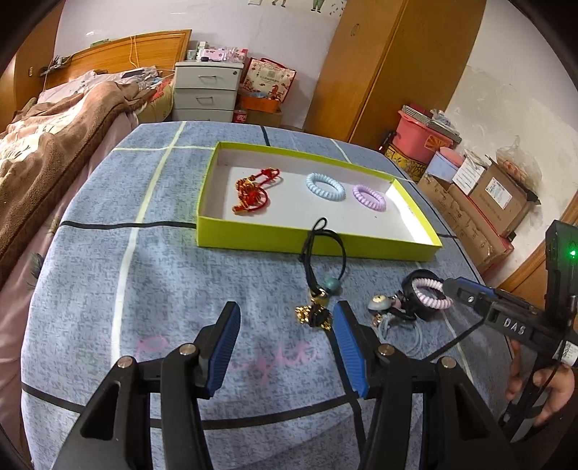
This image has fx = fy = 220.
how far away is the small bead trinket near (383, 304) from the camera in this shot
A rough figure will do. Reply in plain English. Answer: Roughly 17 centimeters from the viewpoint.
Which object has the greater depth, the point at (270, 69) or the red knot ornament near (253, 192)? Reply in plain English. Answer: Farther: the point at (270, 69)
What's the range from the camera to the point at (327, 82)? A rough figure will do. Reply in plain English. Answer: That's 124 centimeters.
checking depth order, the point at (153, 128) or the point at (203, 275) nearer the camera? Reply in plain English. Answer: the point at (203, 275)
